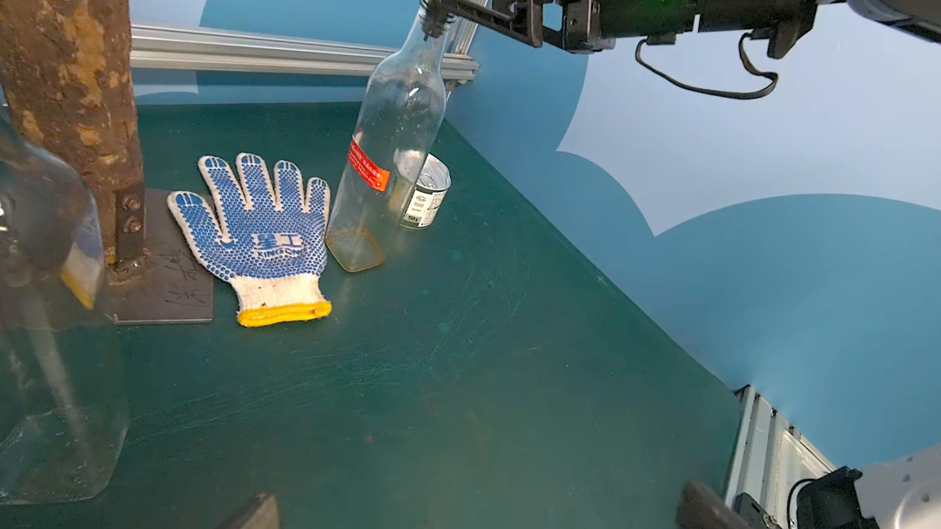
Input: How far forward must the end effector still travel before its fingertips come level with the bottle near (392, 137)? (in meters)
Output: The gripper's remaining advance to be level with the bottle near (392, 137) is 0.28 meters.
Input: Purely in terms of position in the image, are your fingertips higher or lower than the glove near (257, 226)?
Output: The fingertips are lower in the image.
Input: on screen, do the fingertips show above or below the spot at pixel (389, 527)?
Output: In the picture, the fingertips are above the spot at pixel (389, 527).
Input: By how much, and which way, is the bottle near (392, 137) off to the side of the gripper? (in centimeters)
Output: The lateral offset of the bottle near (392, 137) from the gripper fingertips is 7 centimeters to the left.
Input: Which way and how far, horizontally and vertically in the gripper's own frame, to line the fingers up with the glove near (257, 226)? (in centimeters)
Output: Aligning the claw with the glove near (257, 226) in the gripper's frame takes 21 centimeters to the left and 7 centimeters down.
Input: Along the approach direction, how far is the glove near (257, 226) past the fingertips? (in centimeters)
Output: The remaining forward travel before the fingers are even with the glove near (257, 226) is 30 centimeters.
